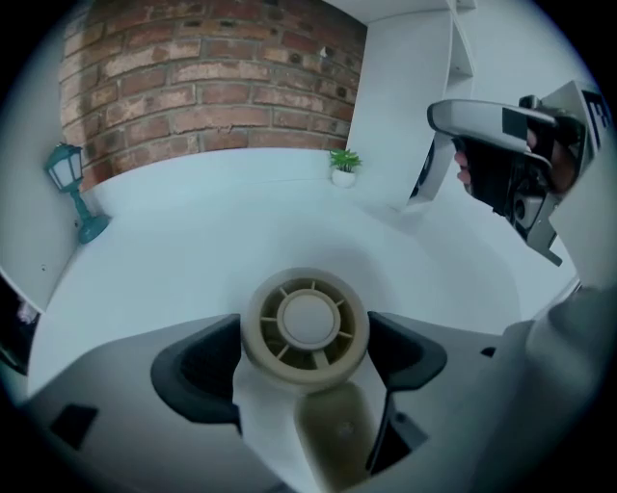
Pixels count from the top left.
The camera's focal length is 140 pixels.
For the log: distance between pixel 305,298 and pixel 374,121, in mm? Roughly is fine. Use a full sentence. Taking depth into account, pixel 305,298 and pixel 374,121 are 437 mm apart.
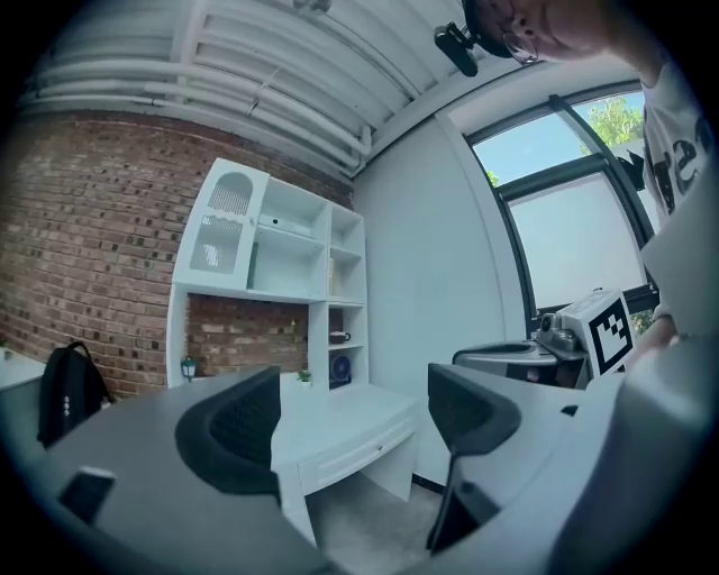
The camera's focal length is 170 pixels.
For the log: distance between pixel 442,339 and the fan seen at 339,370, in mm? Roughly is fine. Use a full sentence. Taking depth into account, pixel 442,339 and the fan seen at 339,370 are 618 mm apart.
